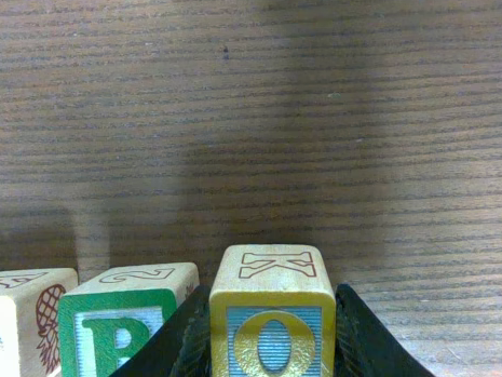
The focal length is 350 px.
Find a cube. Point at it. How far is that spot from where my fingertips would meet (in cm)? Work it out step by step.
Where the fingertips would meet: pixel (262, 307), depth ≈ 9.5 cm
Cube: pixel (271, 300), depth ≈ 7.7 cm
Ahead = object depth - fingertip depth = 7.7 - 9.5 = -1.8 cm
Right of the fingertips ≈ 0.2 cm
Down from the fingertips ≈ -0.8 cm
Distance = √(ahead² + right² + down²) = √((-1.8)² + 0.2² + (-0.8)²) = 2.0 cm
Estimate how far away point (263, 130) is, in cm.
11.7
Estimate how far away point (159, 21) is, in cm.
11.6
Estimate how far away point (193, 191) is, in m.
0.117
